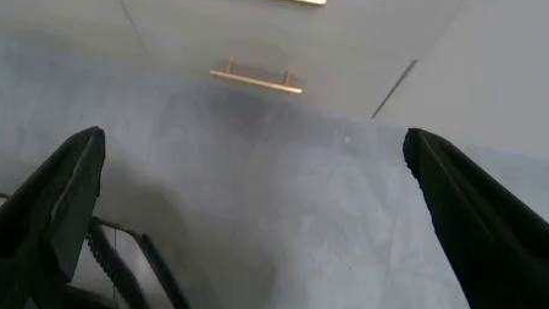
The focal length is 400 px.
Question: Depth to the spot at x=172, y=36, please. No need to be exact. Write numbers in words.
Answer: Sixty centimetres.

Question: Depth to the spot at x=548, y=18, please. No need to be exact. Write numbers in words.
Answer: Forty-two centimetres.

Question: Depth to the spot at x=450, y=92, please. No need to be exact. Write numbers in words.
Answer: Sixty centimetres.

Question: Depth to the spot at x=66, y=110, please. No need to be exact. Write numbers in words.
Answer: Eighty-one centimetres.

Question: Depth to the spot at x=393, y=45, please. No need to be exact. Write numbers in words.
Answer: Fifty-one centimetres.

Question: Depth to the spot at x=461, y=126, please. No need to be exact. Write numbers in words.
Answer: Seventy centimetres.

